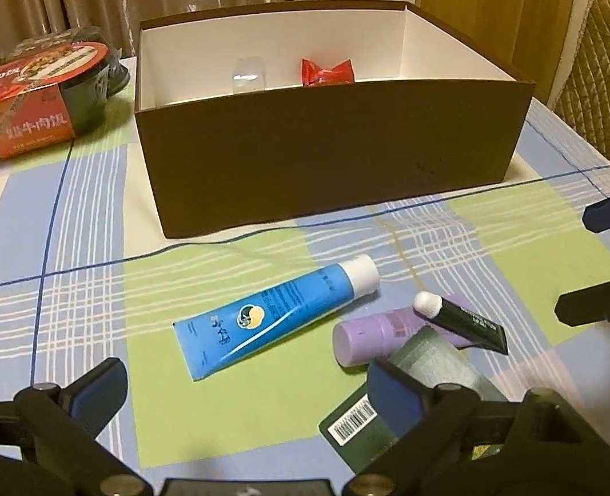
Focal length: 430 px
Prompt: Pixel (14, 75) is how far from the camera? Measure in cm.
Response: 37.0

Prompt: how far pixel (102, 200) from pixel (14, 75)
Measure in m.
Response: 0.206

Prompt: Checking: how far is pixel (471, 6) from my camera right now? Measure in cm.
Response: 75.1

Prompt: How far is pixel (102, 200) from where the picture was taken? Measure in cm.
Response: 36.1

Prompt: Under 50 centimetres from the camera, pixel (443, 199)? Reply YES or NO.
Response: YES.

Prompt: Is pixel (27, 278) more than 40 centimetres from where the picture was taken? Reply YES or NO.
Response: NO.

